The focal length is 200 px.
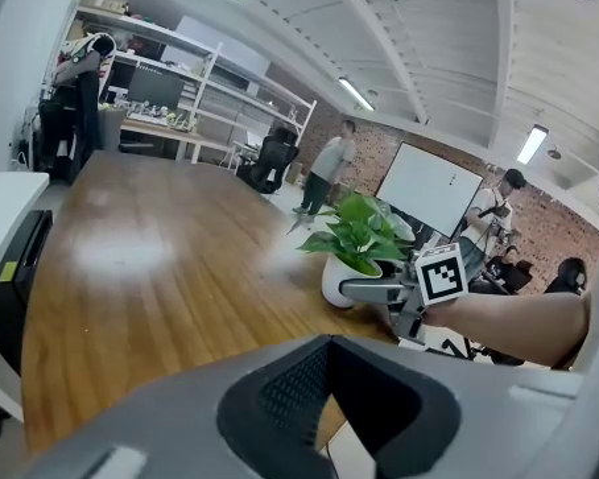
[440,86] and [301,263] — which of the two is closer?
[301,263]

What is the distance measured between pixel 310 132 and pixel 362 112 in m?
1.653

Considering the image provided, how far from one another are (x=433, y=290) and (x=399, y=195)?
265.3 centimetres

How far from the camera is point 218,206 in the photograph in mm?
545

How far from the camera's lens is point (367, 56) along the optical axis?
95.06 inches

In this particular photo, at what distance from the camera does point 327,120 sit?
4983mm

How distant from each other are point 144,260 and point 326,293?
291mm

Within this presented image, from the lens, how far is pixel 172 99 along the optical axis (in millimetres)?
1851

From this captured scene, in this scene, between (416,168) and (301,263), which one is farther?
(416,168)

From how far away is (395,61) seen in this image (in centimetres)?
200.5

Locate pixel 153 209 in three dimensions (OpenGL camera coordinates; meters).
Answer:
(-0.321, 0.065, -0.395)

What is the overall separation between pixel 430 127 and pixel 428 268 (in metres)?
4.548

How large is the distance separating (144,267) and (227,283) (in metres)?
0.123

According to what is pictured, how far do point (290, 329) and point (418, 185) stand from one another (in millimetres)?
2719

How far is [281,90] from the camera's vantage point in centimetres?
282.2

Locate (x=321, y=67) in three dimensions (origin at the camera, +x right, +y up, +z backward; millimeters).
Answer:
(316, 3288, -3096)

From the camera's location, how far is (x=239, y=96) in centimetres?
259.4

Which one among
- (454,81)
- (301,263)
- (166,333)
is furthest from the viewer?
(454,81)

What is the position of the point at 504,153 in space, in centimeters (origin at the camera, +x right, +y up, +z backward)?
(360.6, 156.9, -228.4)

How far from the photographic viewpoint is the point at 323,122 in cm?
507.4

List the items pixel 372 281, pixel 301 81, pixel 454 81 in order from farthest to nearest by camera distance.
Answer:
1. pixel 301 81
2. pixel 454 81
3. pixel 372 281

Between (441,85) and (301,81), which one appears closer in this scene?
(441,85)

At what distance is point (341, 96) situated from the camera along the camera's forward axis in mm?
4052
